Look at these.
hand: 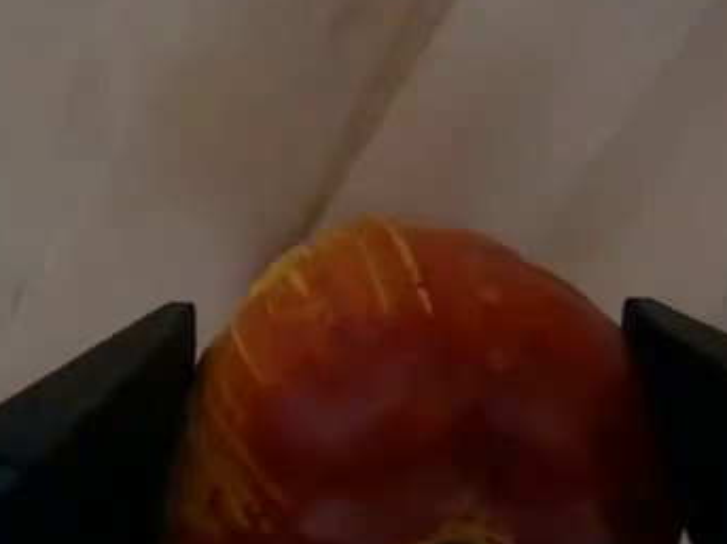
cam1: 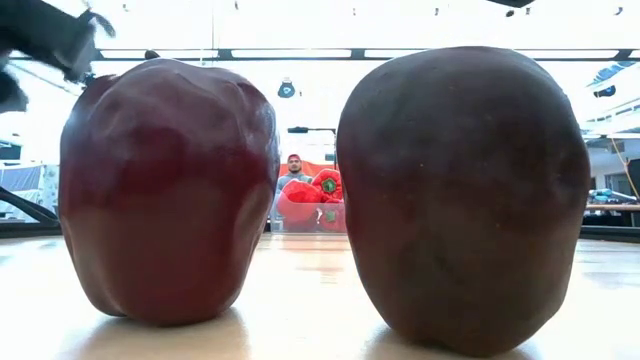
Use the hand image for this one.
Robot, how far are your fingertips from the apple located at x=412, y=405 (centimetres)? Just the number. 3.6
